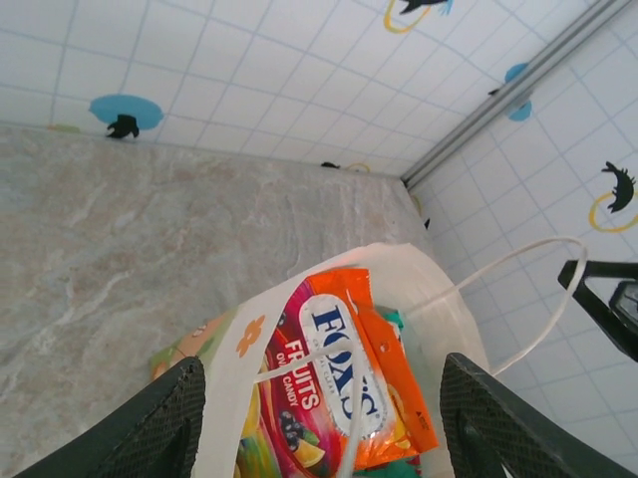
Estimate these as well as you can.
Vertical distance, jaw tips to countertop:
34.9cm
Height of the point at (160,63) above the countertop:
11.5cm
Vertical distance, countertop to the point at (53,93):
3.8cm
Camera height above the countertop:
42.9cm
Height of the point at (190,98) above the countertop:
7.2cm
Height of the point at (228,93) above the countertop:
9.6cm
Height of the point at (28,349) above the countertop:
0.0cm
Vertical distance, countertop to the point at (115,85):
6.8cm
